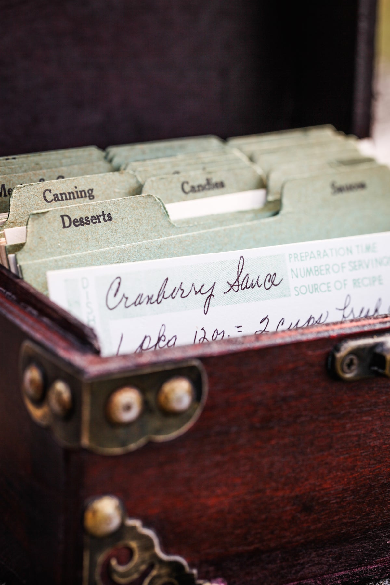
(1) Estimate the distance between the camera and the green index divider tab near 203,184. (Unit: centimetres) Reply in plain English.
Solution: The green index divider tab near 203,184 is at a depth of 30.0 cm.
(2) Find the depth of the ornate brass hardware near 111,401. (Unit: centimetres) Reply in plain English.
Solution: In camera coordinates, the ornate brass hardware near 111,401 has a depth of 20.6 cm.
(3) Next: overall length of the ornate brass hardware near 111,401. (Unit: centimetres) Reply in plain English.
Solution: Measured along its longest side, the ornate brass hardware near 111,401 is about 3.8 cm.
